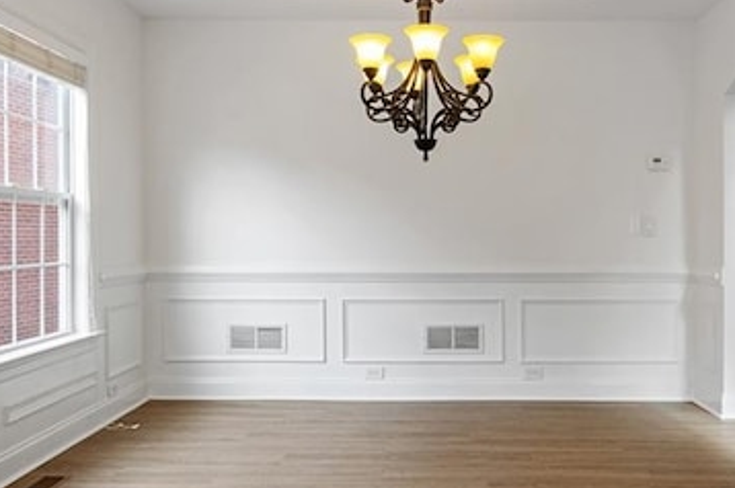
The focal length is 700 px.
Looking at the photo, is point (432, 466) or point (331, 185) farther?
point (331, 185)

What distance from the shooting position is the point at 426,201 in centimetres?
498

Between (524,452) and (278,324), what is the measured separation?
207 cm

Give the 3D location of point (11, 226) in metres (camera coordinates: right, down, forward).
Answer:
(-1.78, -0.09, 3.70)

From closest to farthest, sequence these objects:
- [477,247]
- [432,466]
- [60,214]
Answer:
[432,466], [60,214], [477,247]

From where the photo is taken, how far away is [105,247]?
4556 millimetres

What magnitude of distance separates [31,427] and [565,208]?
3.53m

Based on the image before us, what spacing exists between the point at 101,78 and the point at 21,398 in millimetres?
2009

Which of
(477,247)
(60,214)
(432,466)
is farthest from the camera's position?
(477,247)

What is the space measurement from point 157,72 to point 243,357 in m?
2.14

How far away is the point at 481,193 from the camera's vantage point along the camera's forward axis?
494 cm

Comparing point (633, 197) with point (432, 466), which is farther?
point (633, 197)

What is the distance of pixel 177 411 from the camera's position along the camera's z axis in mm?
4796

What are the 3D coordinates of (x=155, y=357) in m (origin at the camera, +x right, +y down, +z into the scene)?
(-1.51, 0.82, 5.18)

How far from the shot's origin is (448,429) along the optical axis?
421 cm

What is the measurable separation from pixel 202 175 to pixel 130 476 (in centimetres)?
226

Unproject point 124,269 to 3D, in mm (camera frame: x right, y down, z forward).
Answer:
(-1598, 168, 4803)

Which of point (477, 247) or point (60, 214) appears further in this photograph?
point (477, 247)

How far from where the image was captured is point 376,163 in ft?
16.4

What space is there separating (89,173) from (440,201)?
2.27 metres

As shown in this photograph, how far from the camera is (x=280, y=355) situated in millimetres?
5084

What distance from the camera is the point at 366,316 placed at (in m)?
5.04

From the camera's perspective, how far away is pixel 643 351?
484 centimetres
